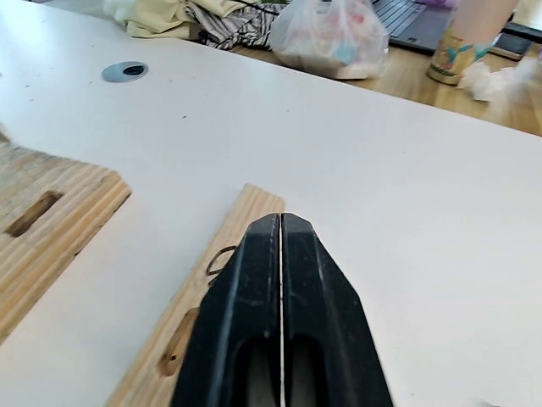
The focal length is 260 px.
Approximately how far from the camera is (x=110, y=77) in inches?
13.49

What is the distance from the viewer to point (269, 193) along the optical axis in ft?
0.684

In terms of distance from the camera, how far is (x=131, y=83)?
335 millimetres

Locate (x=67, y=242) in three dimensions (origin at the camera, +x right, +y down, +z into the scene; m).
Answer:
(-0.137, 0.018, 0.170)

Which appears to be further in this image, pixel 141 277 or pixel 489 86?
pixel 489 86

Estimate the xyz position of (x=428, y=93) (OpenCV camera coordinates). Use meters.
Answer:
(0.222, -0.175, 0.372)

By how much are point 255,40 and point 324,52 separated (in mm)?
155

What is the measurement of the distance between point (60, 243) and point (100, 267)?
0.092ft

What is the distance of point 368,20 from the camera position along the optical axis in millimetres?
360

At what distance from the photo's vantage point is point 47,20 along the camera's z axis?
0.481 meters

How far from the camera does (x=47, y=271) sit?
6.34 inches

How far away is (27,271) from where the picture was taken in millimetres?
151

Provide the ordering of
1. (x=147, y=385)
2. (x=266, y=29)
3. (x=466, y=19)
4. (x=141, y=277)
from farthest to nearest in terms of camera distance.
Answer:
(x=266, y=29) → (x=466, y=19) → (x=141, y=277) → (x=147, y=385)

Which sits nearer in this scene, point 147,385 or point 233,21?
point 147,385

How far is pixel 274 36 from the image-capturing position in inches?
15.71

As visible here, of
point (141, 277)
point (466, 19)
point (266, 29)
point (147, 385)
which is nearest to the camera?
point (147, 385)

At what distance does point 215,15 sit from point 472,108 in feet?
1.370

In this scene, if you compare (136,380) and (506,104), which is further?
(506,104)

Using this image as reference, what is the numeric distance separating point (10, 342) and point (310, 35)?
0.434 meters

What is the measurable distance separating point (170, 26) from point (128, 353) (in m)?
0.472

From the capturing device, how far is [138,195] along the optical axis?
0.214m

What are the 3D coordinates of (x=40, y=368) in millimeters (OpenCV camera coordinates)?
(-125, 82, 134)

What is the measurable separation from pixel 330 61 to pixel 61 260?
14.96 inches
